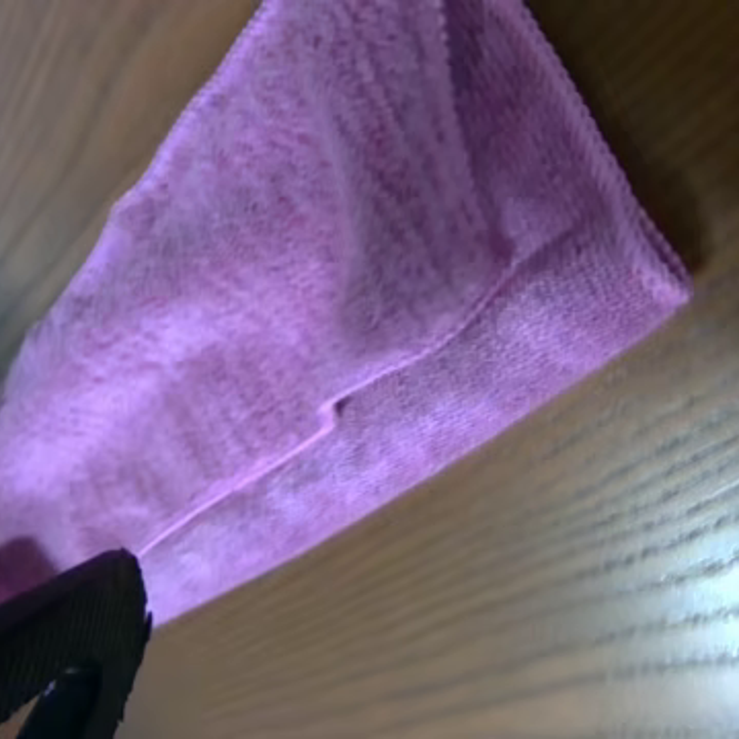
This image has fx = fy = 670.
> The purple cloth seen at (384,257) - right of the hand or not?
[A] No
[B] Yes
A
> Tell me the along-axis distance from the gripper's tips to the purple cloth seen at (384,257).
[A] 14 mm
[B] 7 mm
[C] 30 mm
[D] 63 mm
D
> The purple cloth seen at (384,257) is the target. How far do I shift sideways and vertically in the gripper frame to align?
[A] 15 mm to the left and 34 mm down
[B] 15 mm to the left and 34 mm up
B
